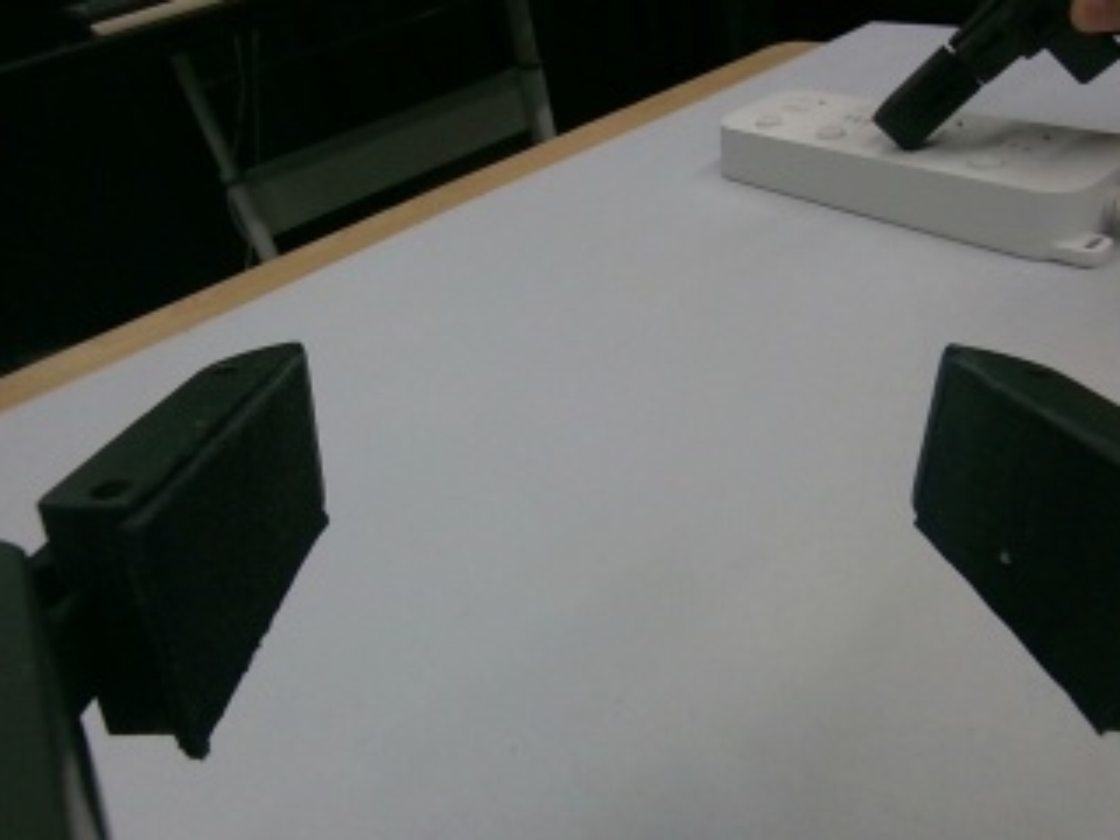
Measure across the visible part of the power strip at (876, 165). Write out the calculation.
Physical span: about 19.6 cm
Edge pixels: (723, 142), (1107, 201)
Apparent span = sqrt((1107 - 723)^2 + (201 - 142)^2) = 389 px
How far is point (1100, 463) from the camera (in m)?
0.07
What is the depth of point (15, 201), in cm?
158.8
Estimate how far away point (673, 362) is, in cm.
31.9
